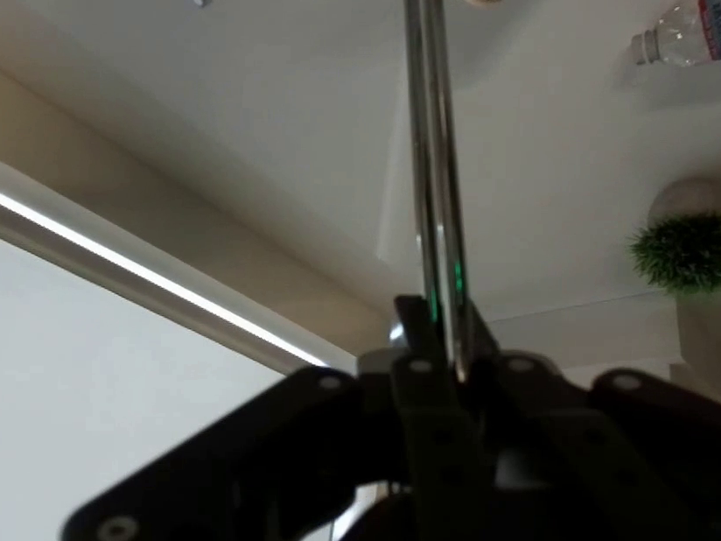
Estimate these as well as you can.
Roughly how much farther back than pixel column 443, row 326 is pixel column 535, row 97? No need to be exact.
47 centimetres

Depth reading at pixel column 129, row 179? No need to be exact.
78 centimetres

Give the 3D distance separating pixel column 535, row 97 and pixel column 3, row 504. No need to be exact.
71 centimetres

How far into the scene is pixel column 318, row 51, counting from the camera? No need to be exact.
61 centimetres

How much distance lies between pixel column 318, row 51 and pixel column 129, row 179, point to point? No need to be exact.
31 centimetres

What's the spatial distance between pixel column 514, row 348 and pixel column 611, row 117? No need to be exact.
45 centimetres

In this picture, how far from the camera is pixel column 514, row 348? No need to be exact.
100 centimetres

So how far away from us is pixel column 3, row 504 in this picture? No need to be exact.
69 centimetres

